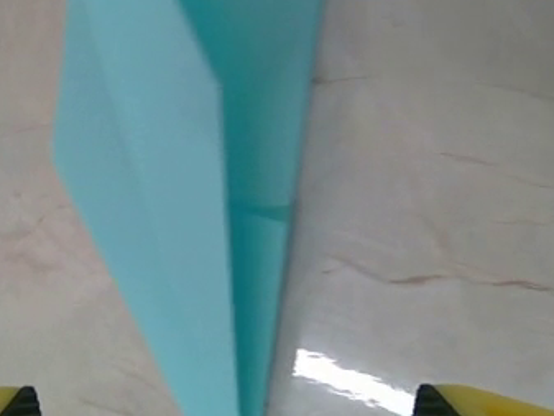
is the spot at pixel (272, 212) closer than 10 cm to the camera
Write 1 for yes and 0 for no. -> 0
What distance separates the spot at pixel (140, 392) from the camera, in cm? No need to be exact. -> ~21 cm
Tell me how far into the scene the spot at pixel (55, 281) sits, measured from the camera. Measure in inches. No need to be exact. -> ~9 in
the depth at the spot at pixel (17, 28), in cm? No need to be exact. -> ~22 cm
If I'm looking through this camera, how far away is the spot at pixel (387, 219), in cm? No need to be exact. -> ~16 cm
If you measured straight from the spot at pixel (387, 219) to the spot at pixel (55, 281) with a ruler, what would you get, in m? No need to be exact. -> ~0.13 m
